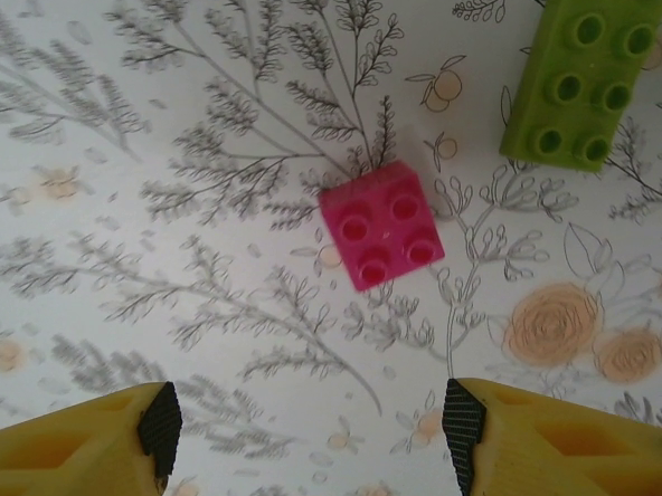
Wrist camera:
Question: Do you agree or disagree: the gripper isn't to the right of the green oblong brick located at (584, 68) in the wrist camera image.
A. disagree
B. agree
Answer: B

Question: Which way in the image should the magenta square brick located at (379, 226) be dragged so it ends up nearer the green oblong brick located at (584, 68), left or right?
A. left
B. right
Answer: B

